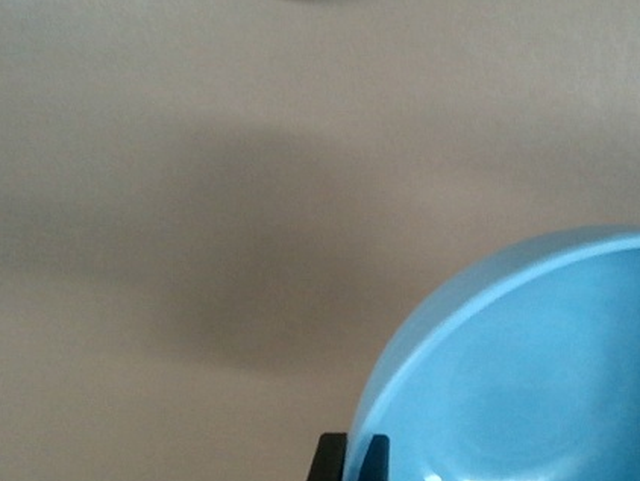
[request] I'd like to know the distance between the spot at (472, 167) and the spot at (395, 205). Answer in centimetres. Format: JSON
[reply] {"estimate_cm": 4.7}
[request] I'd like to know the distance between the spot at (138, 178) and the spot at (439, 219). Answer in centimetres. Format: JSON
[reply] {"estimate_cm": 16.2}
[request] I'd like to know the distance between the spot at (436, 246) and the spot at (385, 263). Answer in centimetres. Format: JSON
[reply] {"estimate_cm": 3.0}
[request] Report the depth value at the spot at (385, 263). Answer in centimetres. Format: JSON
[reply] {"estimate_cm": 33.4}
[request] Find the depth of the spot at (138, 178). Answer in centimetres. Format: JSON
[reply] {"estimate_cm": 32.2}
[request] I want to know how far the spot at (439, 219) is from the camera. Answer in centimetres. Format: JSON
[reply] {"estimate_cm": 32.5}
